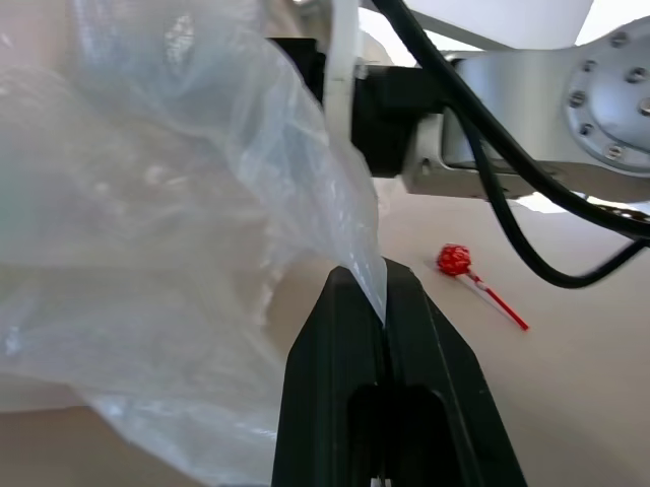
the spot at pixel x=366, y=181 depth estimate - 9.3 cm
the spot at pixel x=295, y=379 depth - 6.2 cm
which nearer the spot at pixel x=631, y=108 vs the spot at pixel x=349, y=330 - the spot at pixel x=349, y=330
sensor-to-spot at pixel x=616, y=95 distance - 15.1 cm
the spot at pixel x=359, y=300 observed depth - 7.2 cm
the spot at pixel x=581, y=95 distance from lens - 15.7 cm
